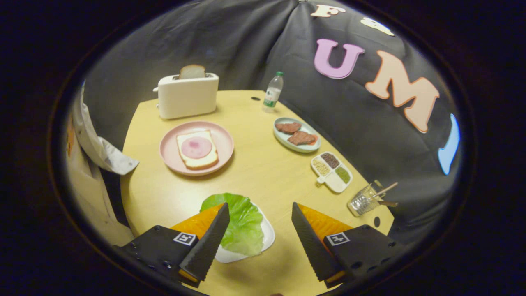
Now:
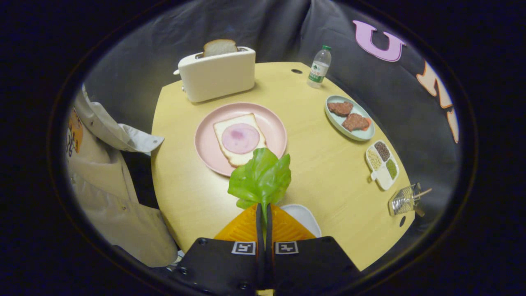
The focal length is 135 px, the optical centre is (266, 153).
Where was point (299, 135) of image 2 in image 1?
[247, 148]
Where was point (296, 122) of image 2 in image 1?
[245, 138]
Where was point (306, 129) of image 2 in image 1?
[254, 144]
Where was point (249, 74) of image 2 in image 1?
[212, 98]
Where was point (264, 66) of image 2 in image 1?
[226, 93]
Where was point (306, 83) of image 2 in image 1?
[261, 108]
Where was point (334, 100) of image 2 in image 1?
[283, 121]
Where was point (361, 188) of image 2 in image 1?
[308, 191]
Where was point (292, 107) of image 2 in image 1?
[244, 127]
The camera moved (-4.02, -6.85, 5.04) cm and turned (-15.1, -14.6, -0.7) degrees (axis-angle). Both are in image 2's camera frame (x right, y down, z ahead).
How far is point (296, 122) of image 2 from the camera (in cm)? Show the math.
Same point in image 1: (245, 138)
Lens distortion: too large to triangulate
Estimated depth ≈ 35.9 cm
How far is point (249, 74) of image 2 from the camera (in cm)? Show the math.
Same point in image 1: (212, 98)
Lens distortion: too large to triangulate
Estimated depth ≈ 32.6 cm
